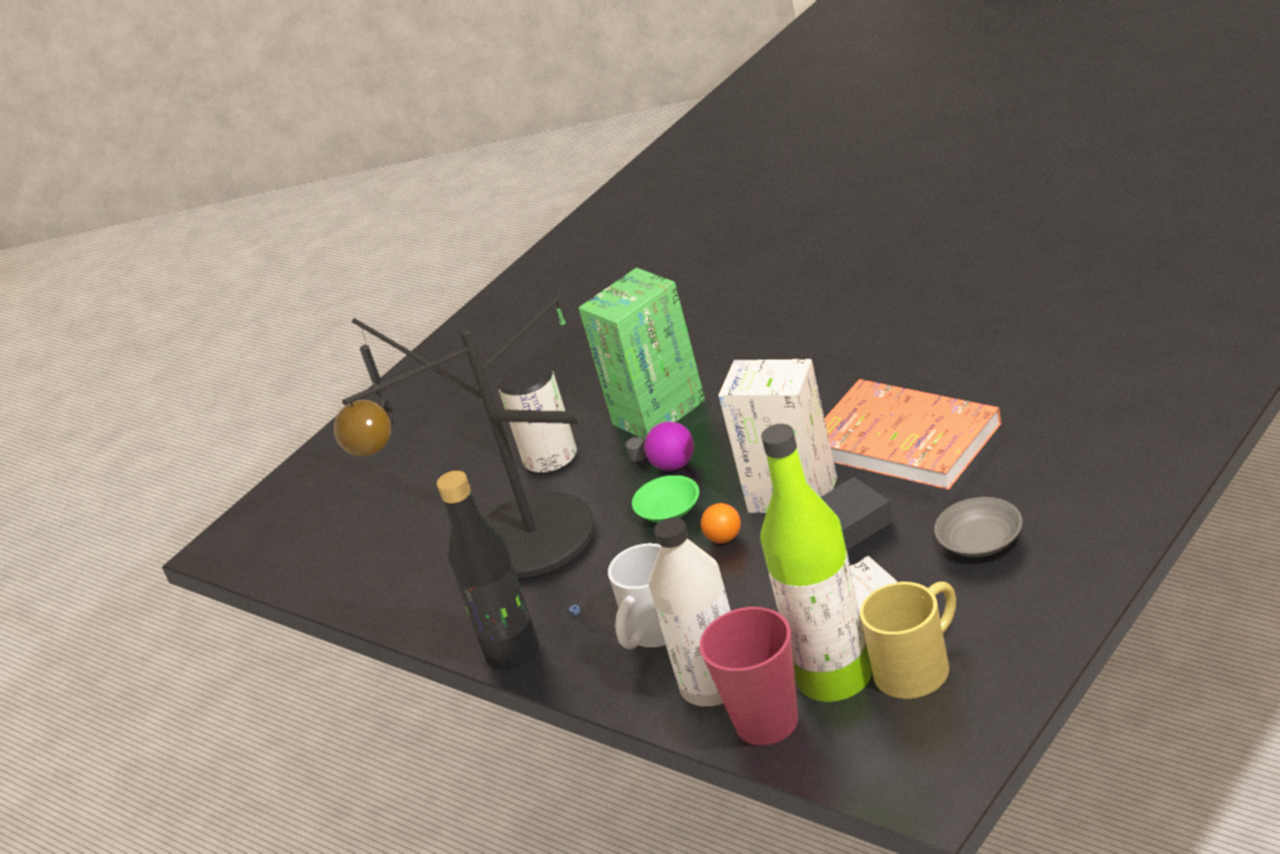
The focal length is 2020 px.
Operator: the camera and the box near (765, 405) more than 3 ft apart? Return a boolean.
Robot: true
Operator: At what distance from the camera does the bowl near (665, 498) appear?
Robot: 7.5 ft
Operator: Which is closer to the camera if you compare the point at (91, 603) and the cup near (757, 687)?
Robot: the cup near (757, 687)
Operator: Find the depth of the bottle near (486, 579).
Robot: 6.7 ft
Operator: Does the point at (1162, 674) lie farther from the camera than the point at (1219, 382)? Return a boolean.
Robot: true
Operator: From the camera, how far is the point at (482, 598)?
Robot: 6.8 ft
